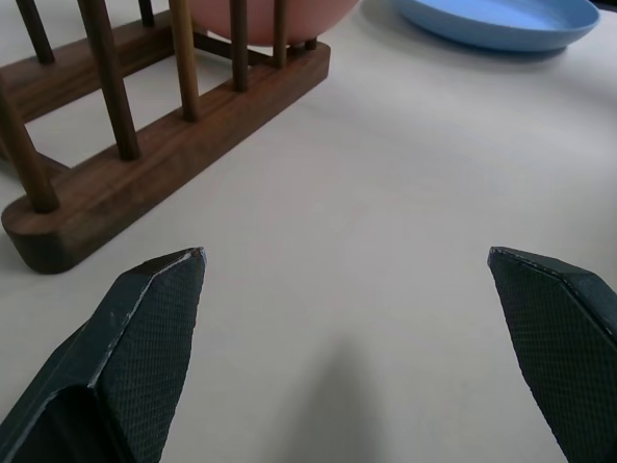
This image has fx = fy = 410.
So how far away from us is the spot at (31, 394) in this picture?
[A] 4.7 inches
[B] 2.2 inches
B
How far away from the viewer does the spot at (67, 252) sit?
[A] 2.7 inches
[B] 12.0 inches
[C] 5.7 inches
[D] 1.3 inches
C
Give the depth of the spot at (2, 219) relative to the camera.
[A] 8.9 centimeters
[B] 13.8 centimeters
B
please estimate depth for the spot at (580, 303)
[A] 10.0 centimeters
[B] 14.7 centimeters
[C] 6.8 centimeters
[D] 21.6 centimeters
C
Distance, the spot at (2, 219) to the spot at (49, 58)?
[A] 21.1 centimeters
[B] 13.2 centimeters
B
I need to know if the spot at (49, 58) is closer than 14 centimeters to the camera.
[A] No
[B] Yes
A
